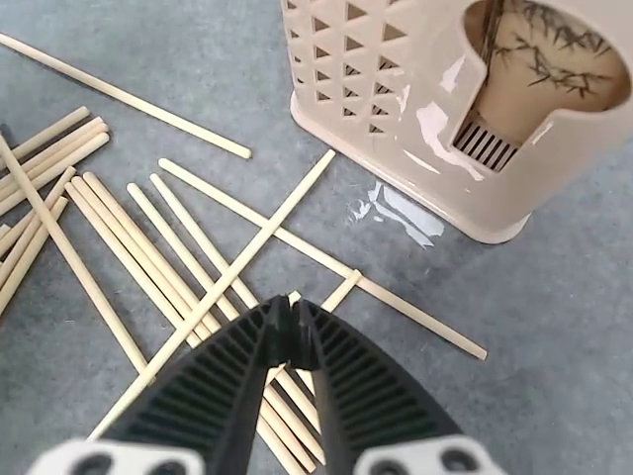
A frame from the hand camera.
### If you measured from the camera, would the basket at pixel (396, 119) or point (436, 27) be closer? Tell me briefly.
Point (436, 27), I think.

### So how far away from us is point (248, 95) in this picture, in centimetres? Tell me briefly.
26.1 cm or so.

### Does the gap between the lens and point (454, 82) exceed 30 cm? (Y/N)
N

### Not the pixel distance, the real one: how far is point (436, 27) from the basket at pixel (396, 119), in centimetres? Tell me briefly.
~5.7 cm

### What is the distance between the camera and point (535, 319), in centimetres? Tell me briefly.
Close to 21.9 cm.

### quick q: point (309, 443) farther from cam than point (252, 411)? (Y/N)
Y

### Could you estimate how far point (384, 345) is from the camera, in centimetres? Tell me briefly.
Roughly 21.6 cm.

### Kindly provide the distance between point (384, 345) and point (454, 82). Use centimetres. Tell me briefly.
Somewhere around 12.4 cm.

